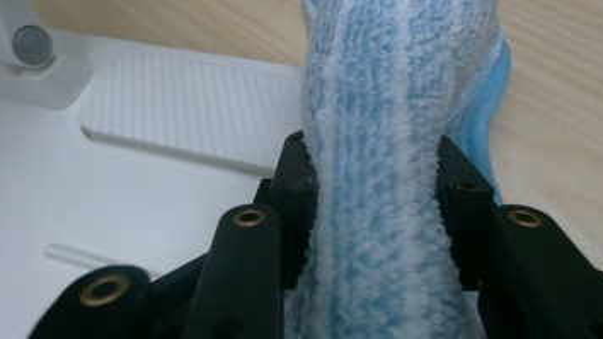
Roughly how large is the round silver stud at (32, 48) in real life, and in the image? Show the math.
Physical span ≈ 1.4 cm
Opposite edges: (32, 26), (32, 67)
Span in the image = 67 - 26 = 41 px
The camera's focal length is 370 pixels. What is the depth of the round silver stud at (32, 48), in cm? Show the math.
Distance = focal length · physical span / span in the image = 370 · 1.4 / 41 = 12.6 cm
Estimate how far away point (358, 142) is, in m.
0.08
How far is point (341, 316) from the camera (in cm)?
6.2
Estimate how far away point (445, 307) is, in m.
0.06
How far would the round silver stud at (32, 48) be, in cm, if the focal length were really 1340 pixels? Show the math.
Distance = focal length · physical span / span in the image = 1340 · 1.4 / 41 = 45.8 cm
